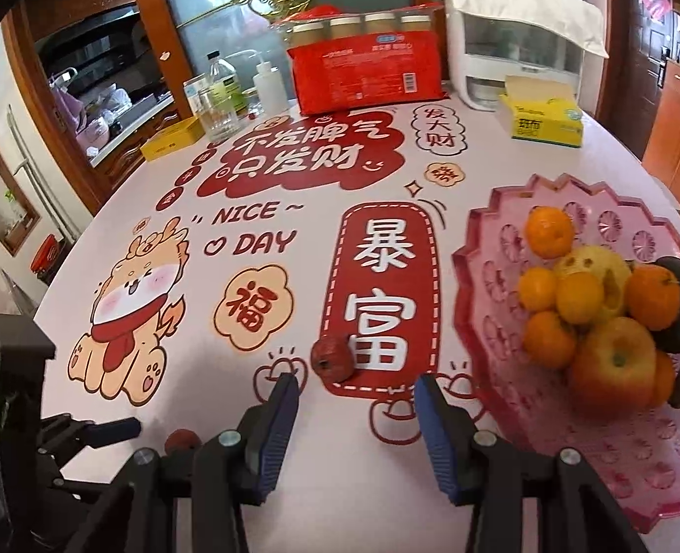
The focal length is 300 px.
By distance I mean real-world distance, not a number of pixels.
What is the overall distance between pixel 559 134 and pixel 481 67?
17.1 cm

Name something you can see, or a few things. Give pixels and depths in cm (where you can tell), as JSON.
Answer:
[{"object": "red package", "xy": [365, 75], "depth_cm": 47.0}, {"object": "flat yellow box", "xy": [172, 139], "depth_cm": 60.8}, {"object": "yellow tissue box", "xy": [543, 119], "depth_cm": 33.7}, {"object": "white appliance", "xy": [517, 55]}, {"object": "apple", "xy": [611, 368], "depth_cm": 11.4}, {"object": "pink tray", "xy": [482, 277], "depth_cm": 16.8}]

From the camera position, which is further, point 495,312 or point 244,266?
point 244,266

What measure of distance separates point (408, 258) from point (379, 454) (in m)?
0.165

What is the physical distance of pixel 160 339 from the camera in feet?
0.857

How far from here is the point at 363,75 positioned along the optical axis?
0.469m

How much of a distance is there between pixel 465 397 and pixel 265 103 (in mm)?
675

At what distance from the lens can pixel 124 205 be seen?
0.509 metres

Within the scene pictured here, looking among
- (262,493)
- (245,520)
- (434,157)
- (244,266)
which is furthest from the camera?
(434,157)

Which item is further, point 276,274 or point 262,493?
point 276,274

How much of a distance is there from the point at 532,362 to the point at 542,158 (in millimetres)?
337

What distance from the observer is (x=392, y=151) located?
15.42 inches

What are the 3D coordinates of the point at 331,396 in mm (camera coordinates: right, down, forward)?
(-7, 83, 198)

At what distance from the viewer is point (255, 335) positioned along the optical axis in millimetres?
243

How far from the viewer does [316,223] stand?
0.318 m

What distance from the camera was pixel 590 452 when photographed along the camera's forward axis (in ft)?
0.350

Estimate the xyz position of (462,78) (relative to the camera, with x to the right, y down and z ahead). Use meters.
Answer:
(0.211, -0.360, 0.423)

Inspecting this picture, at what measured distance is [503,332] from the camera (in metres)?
0.163
